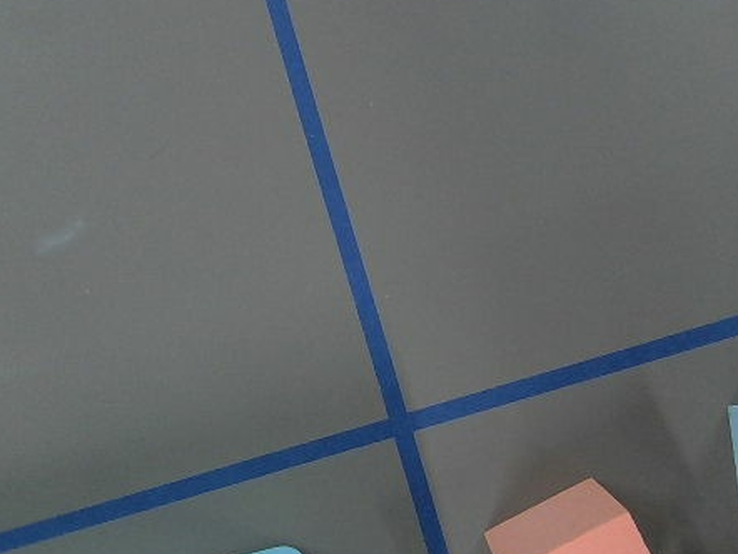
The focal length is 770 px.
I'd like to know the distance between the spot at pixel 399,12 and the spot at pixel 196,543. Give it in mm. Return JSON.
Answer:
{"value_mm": 289}
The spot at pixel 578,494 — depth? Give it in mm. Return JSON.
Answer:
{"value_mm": 383}
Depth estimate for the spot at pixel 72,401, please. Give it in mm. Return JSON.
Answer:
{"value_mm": 392}
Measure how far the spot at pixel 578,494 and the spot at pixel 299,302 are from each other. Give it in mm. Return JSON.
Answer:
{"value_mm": 167}
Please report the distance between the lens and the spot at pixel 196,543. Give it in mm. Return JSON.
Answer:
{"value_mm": 394}
